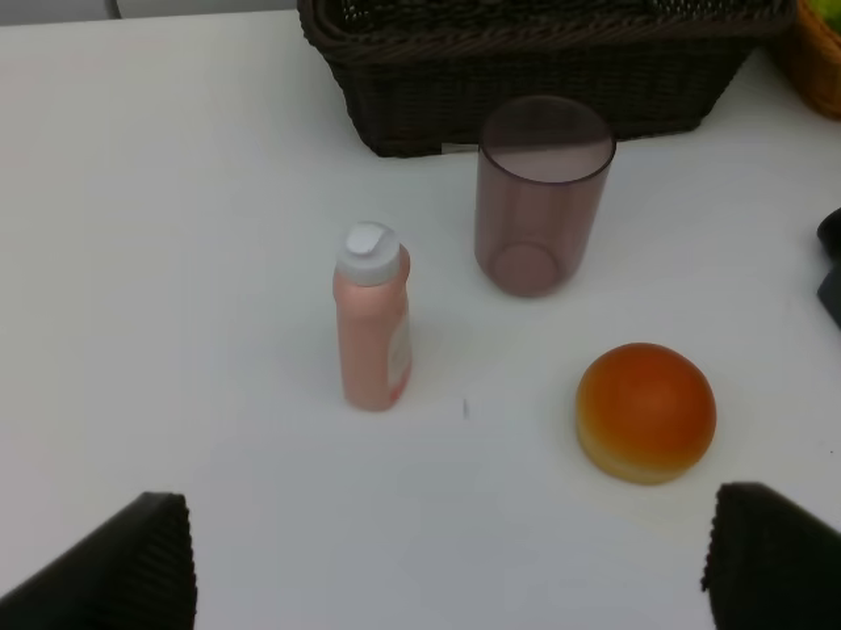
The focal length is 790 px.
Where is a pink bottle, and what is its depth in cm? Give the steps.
Pixel: (372, 322)
Opposite edges: (336, 317), (407, 316)
Size in pixels = √((407 − 336)² + (317 − 316)²) = 71 px
Actual size ≈ 3.3 cm
Distance from the camera = focal length × actual size / size in pixels = 790 × 3.3 / 71 = 36.7 cm
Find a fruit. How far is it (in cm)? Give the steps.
Pixel: (647, 412)
Opposite edges: (577, 391), (712, 436)
Size in pixels = √((712 − 577)² + (436 − 391)²) = 142 px
Actual size ≈ 6.5 cm
Distance from the camera = focal length × actual size / size in pixels = 790 × 6.5 / 142 = 36.2 cm
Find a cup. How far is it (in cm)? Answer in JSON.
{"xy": [543, 196], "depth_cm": 38.4}
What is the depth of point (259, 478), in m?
0.394
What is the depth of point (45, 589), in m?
0.092
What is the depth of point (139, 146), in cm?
53.0
